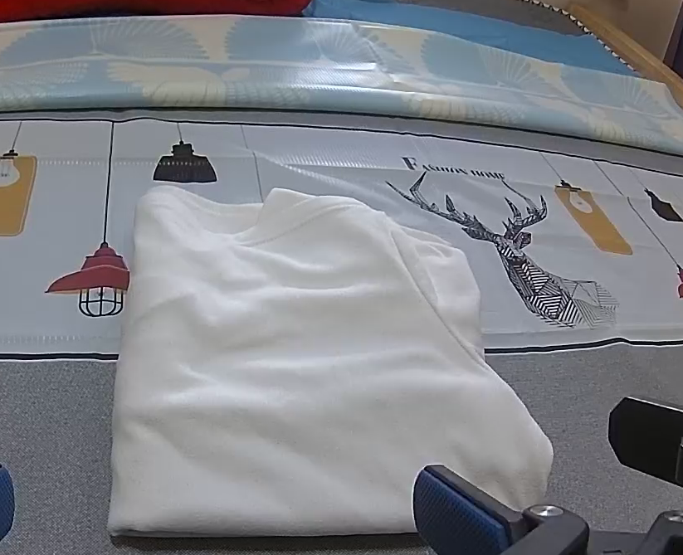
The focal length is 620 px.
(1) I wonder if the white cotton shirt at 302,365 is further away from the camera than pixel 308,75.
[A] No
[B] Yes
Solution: [A] No
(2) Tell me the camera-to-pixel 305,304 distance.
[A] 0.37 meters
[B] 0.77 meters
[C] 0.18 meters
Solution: [A] 0.37 meters
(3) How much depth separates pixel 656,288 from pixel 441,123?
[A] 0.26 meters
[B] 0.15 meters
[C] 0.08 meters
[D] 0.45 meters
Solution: [B] 0.15 meters
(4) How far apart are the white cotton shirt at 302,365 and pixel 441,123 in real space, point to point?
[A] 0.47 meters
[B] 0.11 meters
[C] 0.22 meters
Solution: [A] 0.47 meters
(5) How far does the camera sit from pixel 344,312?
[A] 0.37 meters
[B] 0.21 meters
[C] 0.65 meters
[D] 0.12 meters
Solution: [A] 0.37 meters
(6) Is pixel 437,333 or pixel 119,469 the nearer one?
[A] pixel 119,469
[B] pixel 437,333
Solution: [A] pixel 119,469
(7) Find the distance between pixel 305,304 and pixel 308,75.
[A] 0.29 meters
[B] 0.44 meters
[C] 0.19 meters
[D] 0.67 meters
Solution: [B] 0.44 meters
